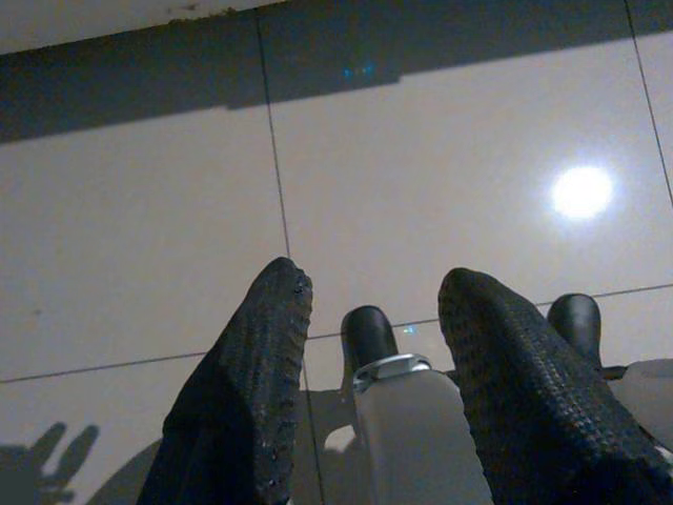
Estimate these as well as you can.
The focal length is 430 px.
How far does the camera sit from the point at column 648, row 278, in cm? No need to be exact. around 62 cm
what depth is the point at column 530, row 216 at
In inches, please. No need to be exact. around 25 in
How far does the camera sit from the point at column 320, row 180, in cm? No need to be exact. around 66 cm
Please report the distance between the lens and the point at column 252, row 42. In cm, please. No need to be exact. around 68 cm
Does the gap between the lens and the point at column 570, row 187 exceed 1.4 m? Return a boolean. false
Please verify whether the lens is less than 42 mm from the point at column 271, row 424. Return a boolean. false
